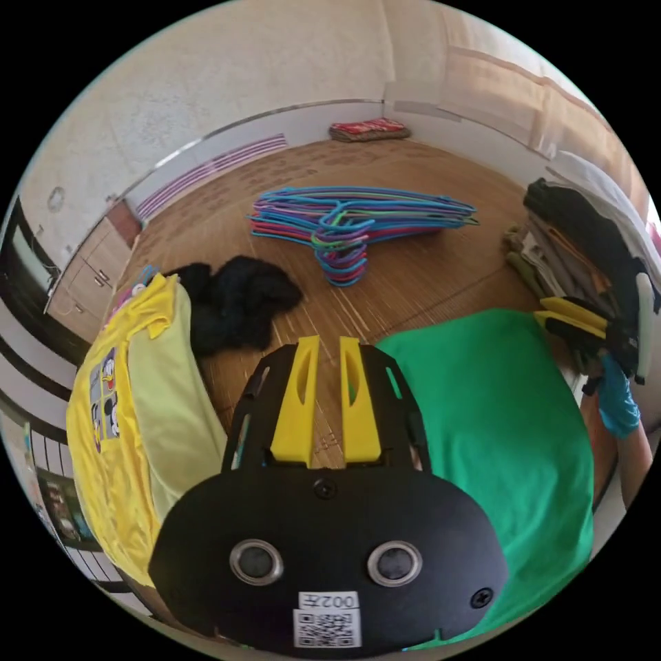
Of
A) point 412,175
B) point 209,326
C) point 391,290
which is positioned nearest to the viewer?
point 209,326

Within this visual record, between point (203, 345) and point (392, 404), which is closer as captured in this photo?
point (392, 404)

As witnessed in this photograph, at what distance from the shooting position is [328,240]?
0.222 metres

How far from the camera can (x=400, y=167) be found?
65.0 cm

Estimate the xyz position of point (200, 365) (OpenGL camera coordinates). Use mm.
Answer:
(-230, -51, -288)

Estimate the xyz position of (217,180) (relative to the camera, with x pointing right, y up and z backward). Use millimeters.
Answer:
(-858, 1145, -992)

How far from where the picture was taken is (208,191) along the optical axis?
885 millimetres

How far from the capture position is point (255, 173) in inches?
33.33

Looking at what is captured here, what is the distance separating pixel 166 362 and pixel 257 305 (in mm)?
160

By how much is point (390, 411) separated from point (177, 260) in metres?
0.738

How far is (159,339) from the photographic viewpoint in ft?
0.714

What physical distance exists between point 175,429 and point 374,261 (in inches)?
16.47

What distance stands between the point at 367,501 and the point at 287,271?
38.0 cm

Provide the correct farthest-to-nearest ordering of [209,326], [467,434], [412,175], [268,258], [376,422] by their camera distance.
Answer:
[412,175], [268,258], [209,326], [467,434], [376,422]

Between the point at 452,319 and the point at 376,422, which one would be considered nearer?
the point at 376,422

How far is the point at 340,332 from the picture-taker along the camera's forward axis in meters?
0.286

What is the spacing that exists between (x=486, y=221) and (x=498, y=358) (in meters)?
0.480

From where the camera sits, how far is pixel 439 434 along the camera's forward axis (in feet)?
0.604

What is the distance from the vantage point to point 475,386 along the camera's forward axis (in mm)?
203

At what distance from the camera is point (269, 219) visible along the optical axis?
0.400 m

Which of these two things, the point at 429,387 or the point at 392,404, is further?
the point at 429,387

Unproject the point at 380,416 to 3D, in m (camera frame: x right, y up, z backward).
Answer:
(0.019, -0.032, -0.073)

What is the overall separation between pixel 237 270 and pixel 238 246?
228 millimetres
